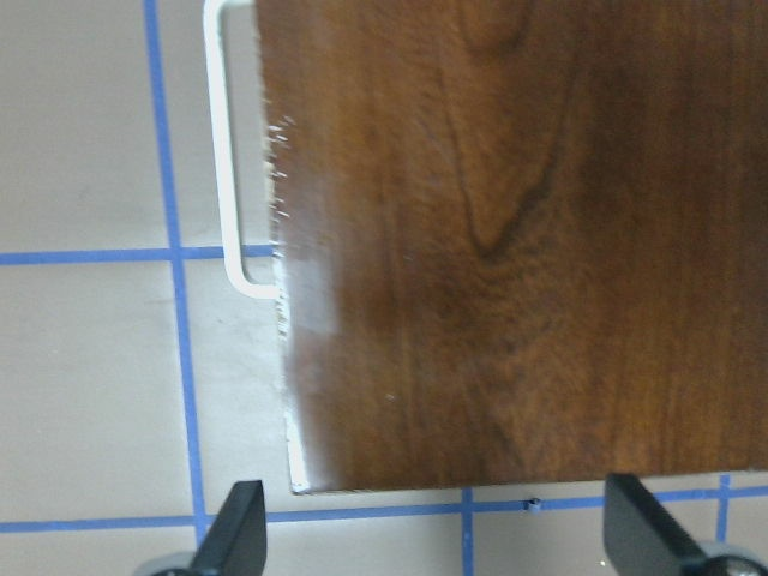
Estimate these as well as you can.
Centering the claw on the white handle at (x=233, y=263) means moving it one hundred one millimetres to the left and fifty-five millimetres up.
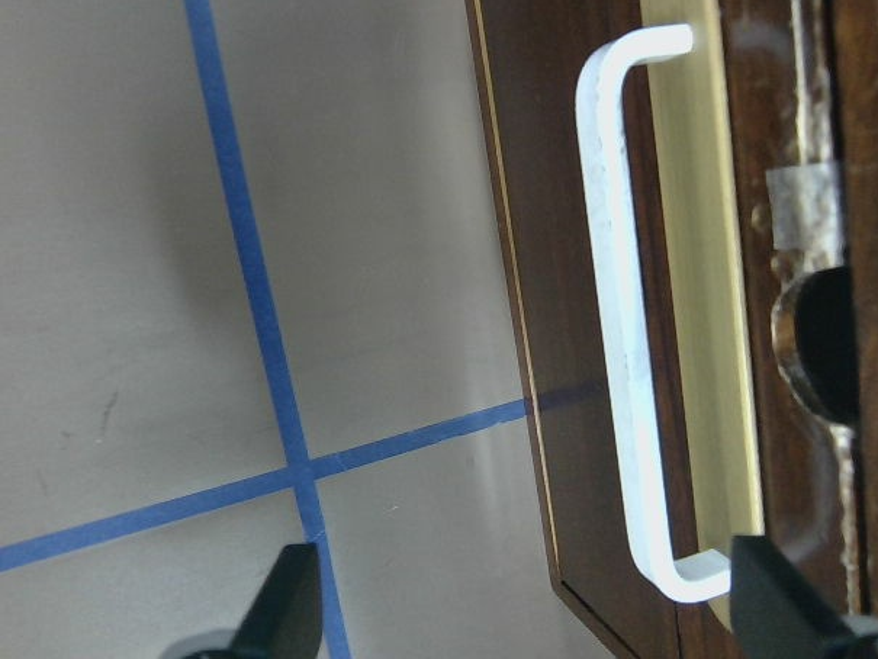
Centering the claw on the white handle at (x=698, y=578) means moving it fifty-seven millimetres to the right and twenty-seven millimetres down.
